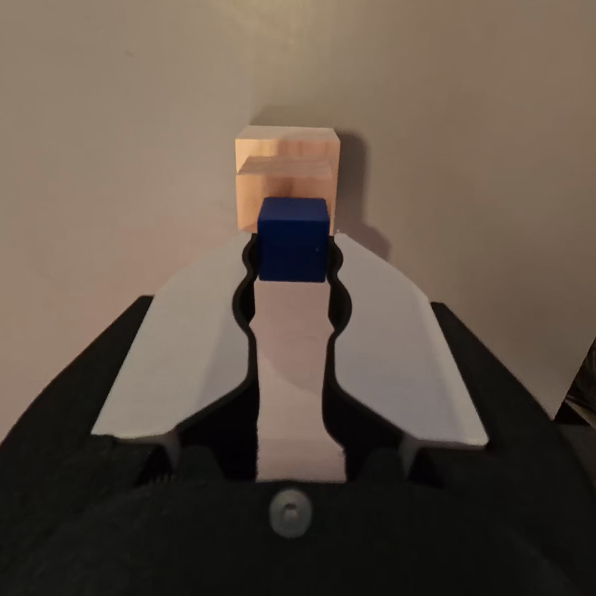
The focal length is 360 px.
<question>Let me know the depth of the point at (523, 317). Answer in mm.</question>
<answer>Around 281 millimeters.</answer>
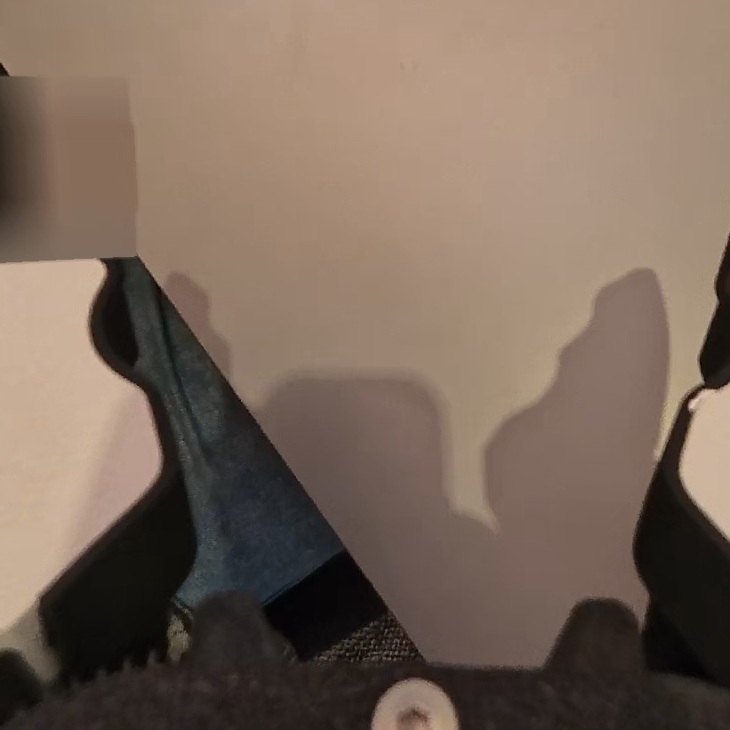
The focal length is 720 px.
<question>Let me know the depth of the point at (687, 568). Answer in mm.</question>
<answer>Around 72 millimeters.</answer>
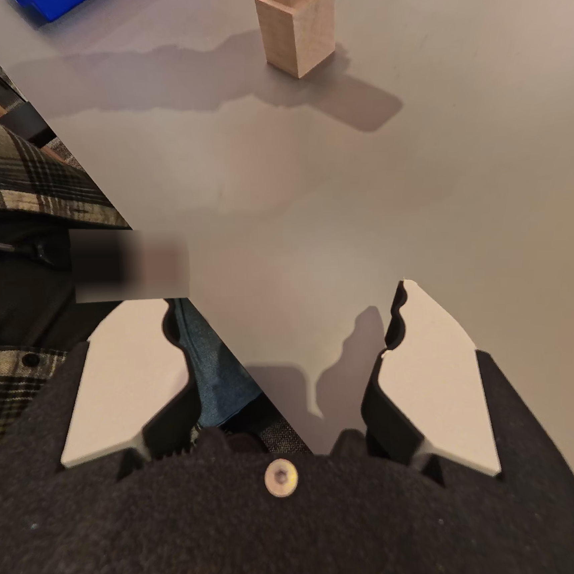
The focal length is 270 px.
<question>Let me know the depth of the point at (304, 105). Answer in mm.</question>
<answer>Around 259 millimeters.</answer>
